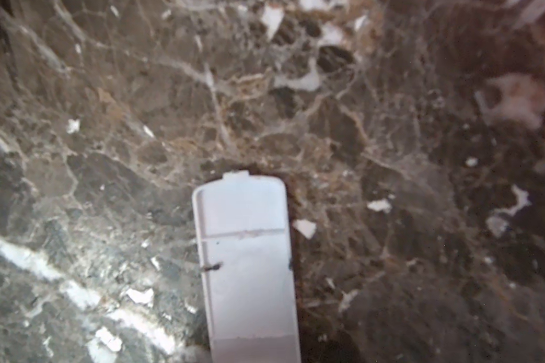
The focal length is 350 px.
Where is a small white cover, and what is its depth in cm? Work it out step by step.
Pixel: (241, 206)
Endpoints: (205, 299), (294, 290)
Size in pixels = sqrt((294 - 205)^2 + (299 - 290)^2) = 89 px
Actual size ≈ 2.5 cm
Distance from the camera = focal length * actual size / size in pixels = 350 * 2.5 / 89 = 9.8 cm
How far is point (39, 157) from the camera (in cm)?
10.4
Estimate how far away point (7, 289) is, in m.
0.110
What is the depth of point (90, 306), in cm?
10.7
